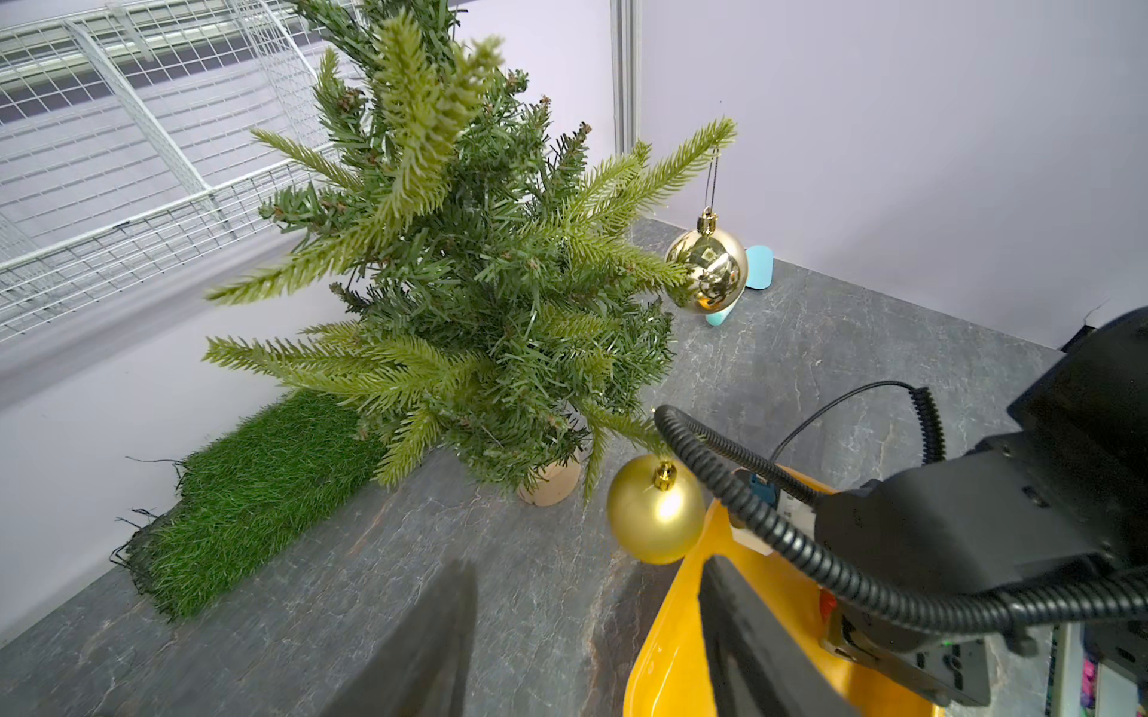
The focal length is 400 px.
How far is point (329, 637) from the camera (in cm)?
36.2
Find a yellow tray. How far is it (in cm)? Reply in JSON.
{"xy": [667, 688], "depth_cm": 31.3}
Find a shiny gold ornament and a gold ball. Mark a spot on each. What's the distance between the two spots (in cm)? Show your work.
Shiny gold ornament: at (707, 247), depth ≈ 27.1 cm
Gold ball: at (655, 503), depth ≈ 22.6 cm
Offset in the image plane ≈ 15.2 cm
Depth offset = 27.1 - 22.6 = 4.5 cm
Total distance = sqrt(offset in the image plane^2 + depth offset^2) = sqrt(15.2^2 + 4.5^2) = 15.9 cm
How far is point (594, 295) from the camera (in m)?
0.26
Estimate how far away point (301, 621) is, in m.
0.37
